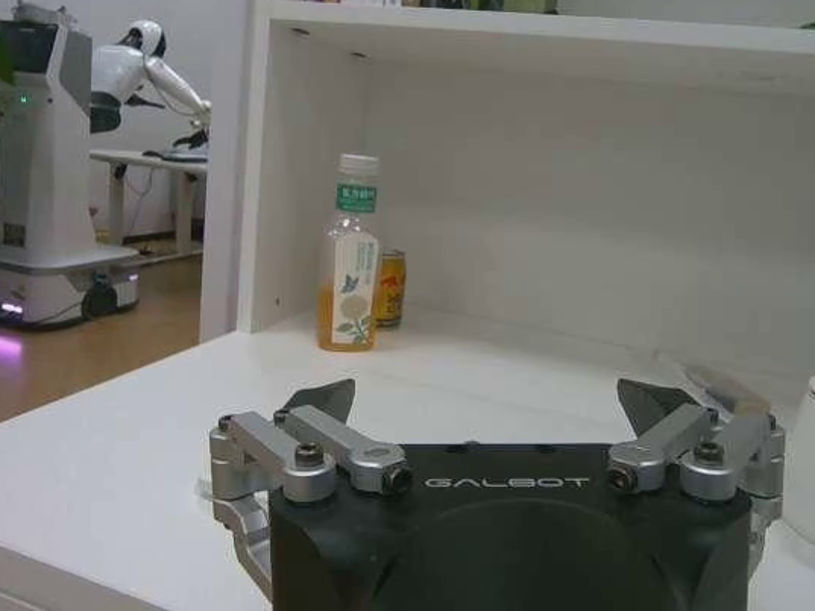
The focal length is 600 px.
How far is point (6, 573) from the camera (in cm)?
29.7
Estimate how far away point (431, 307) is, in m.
0.835
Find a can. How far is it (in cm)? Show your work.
Pixel: (389, 300)
Endpoints: (387, 328), (395, 251)
Size in pixels = √((395 − 387)² + (328 − 251)²) = 77 px
True size ≈ 9.3 cm
Distance from the camera = focal length × true size ÷ size in pixels = 600 × 9.3 ÷ 77 = 72.5 cm
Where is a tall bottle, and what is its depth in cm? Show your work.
Pixel: (352, 247)
Endpoints: (345, 351), (355, 156)
Size in pixels = √((355 − 345)² + (351 − 156)²) = 195 px
True size ≈ 20.2 cm
Distance from the camera = focal length × true size ÷ size in pixels = 600 × 20.2 ÷ 195 = 62.2 cm
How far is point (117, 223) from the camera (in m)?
3.635
